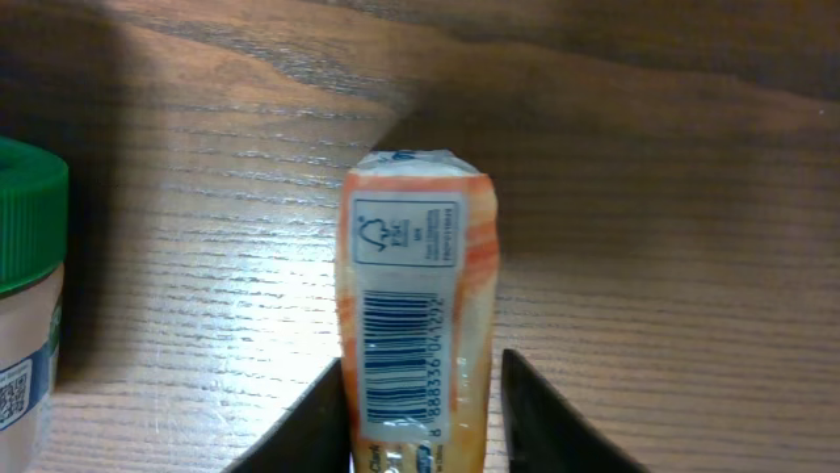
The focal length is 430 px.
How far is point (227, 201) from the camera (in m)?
0.120
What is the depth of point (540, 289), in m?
0.125
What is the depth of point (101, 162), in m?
0.118
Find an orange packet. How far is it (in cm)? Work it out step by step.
Location: (418, 243)
Endpoints: (339, 312), (492, 312)
Size in pixels = 492 - 339 = 153 px
Physical size ≈ 2.7 cm
Distance from the camera = focal length * physical size / size in pixels = 430 * 2.7 / 153 = 7.6 cm
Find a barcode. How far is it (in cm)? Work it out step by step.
Location: (403, 368)
Endpoints: (364, 362), (442, 364)
Size in pixels = sqrt((442 - 364)^2 + (364 - 362)^2) = 78 px
Physical size ≈ 1.4 cm
Distance from the camera = focal length * physical size / size in pixels = 430 * 1.4 / 78 = 7.7 cm
